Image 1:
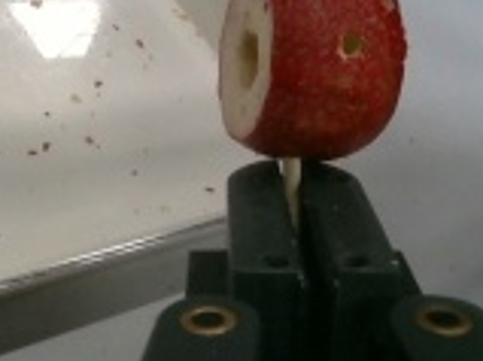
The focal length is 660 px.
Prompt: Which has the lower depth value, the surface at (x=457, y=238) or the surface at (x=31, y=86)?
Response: surface at (x=31, y=86)

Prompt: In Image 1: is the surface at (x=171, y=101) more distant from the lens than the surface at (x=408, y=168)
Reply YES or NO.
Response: NO

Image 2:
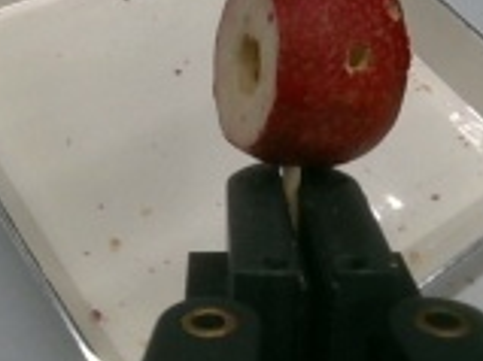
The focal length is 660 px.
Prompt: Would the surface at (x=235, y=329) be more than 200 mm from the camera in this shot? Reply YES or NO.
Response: NO

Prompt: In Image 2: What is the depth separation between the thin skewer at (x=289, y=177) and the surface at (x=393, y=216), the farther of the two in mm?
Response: 88

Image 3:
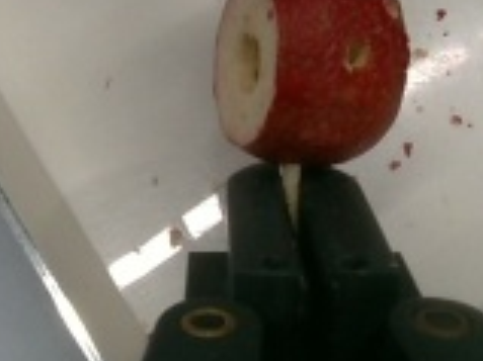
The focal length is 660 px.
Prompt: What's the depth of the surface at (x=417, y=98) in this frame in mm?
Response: 132

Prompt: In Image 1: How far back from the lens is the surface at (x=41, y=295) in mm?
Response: 141

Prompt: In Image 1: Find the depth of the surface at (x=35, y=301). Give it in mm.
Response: 140

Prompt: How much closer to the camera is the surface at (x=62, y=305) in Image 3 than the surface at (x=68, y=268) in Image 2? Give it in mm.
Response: 58

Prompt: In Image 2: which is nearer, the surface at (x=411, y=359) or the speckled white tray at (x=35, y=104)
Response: surface at (x=411, y=359)

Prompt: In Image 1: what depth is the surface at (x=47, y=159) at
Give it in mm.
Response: 163

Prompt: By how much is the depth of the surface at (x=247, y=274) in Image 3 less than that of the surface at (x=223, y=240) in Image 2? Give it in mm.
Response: 92

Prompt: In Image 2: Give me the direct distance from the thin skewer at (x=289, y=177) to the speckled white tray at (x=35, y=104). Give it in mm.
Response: 110

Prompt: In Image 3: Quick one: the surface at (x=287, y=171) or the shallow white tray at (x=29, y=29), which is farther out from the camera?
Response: shallow white tray at (x=29, y=29)

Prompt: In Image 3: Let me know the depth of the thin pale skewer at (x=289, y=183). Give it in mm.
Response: 93

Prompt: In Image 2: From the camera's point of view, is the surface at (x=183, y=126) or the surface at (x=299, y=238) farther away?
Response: surface at (x=183, y=126)

